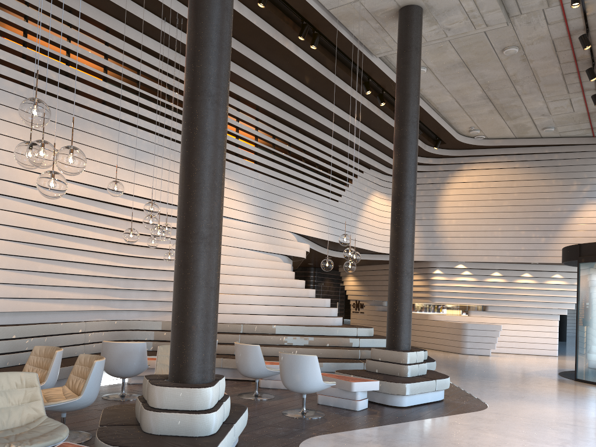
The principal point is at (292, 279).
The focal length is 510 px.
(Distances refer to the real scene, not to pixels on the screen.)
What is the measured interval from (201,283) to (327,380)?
3439 mm

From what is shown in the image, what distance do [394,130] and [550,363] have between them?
28.9 feet

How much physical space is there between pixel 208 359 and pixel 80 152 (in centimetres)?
189

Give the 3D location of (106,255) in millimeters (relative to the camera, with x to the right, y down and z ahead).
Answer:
(-2876, -360, 7966)

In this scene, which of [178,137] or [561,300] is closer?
[178,137]

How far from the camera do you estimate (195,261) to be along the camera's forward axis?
4.08 m

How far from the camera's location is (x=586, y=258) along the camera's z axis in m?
10.2

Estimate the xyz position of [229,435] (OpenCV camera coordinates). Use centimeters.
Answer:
(-50, 123, 404)

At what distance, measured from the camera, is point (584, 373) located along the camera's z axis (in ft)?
33.3

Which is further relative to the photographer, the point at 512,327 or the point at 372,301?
the point at 372,301

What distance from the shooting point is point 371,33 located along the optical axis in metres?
8.79

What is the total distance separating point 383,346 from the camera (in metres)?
9.67

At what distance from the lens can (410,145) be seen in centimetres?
781

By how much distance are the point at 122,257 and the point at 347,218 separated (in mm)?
6899

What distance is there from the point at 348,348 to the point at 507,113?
296 inches

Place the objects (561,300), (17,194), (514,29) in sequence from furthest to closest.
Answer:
(561,300), (514,29), (17,194)

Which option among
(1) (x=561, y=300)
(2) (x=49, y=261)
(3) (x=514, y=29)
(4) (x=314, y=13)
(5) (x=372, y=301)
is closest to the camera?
(2) (x=49, y=261)

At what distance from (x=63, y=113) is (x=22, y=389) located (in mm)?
4349

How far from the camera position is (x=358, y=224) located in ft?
46.3

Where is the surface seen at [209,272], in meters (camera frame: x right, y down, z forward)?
(-0.66, -0.05, 4.12)

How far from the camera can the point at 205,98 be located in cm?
413

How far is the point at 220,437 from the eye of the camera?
152 inches
